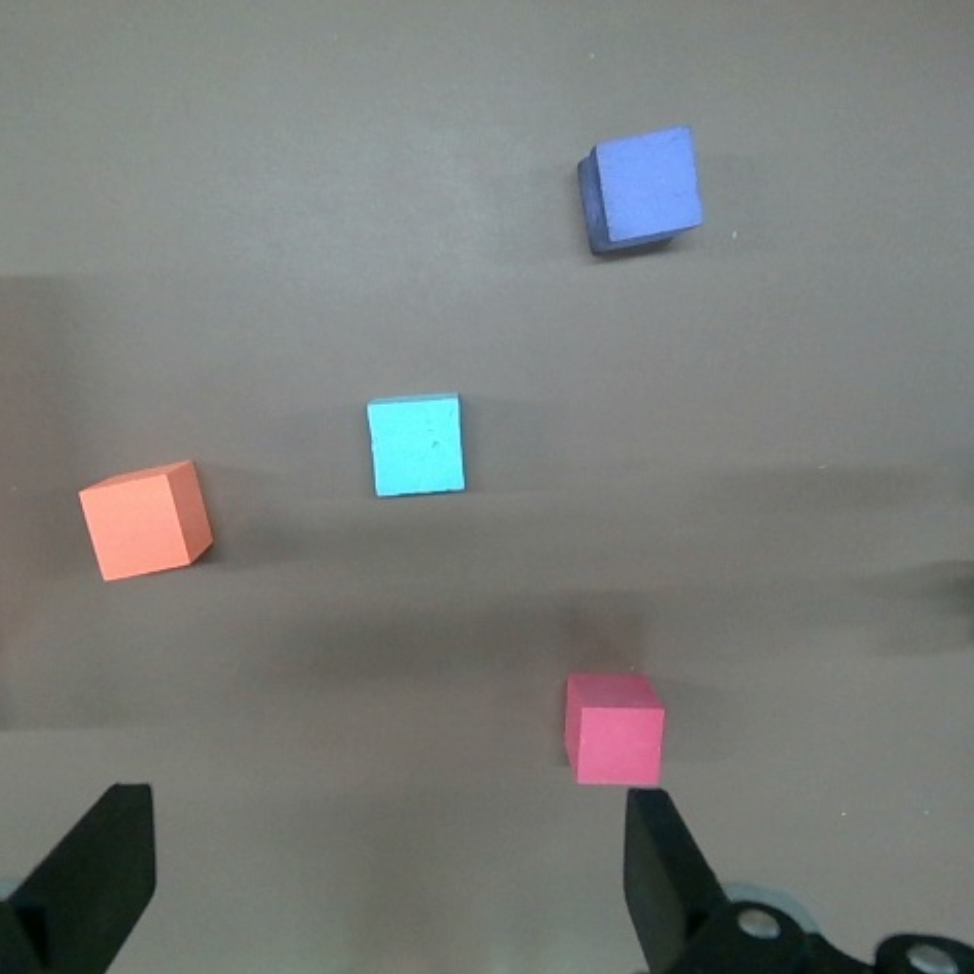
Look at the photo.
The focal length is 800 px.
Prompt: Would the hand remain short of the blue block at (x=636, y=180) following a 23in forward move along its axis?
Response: No.

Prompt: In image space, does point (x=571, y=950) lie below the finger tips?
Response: Yes.

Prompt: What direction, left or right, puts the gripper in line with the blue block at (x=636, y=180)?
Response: Confirmed: right.

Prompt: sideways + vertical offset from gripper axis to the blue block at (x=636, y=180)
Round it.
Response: It's 0.13m right and 0.23m up.

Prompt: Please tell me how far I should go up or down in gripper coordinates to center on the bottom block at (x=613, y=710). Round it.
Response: Go 0.11m down.

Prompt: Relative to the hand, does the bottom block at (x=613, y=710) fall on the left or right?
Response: From what I can see, right.

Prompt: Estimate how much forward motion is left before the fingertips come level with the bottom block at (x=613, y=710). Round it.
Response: Close to 0.38m.

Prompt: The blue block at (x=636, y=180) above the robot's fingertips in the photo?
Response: Yes.

